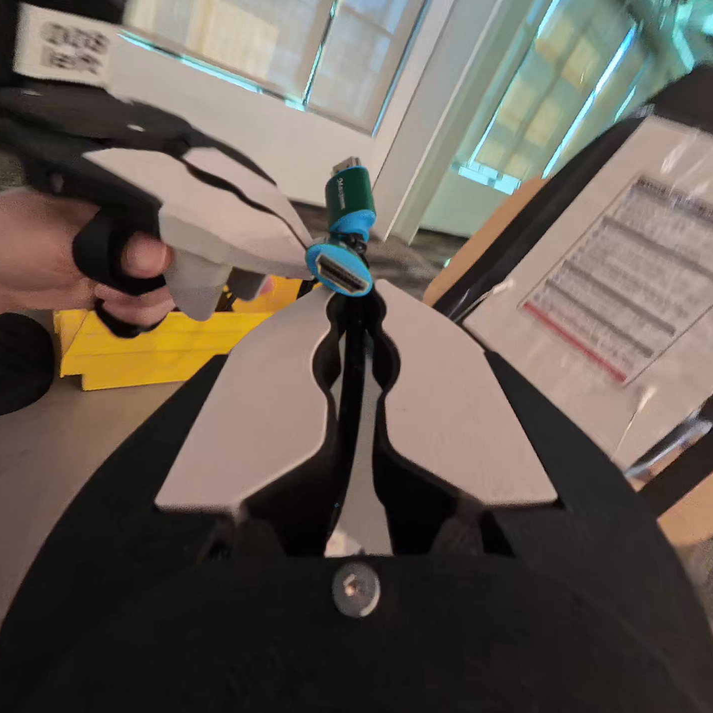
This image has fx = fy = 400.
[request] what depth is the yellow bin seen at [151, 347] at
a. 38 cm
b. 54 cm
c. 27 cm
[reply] a.
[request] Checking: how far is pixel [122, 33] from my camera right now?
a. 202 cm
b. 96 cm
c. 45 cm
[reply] a.
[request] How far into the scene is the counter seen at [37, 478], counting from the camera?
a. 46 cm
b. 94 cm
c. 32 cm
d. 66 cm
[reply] c.
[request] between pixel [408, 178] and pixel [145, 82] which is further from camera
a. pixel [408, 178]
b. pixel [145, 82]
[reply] a.
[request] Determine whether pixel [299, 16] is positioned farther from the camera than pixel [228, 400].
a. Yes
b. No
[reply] a.
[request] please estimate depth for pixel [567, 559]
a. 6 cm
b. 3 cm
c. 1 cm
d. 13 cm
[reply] a.
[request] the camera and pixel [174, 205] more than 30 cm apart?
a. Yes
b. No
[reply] b.
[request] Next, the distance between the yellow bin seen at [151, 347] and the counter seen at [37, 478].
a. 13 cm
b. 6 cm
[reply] a.
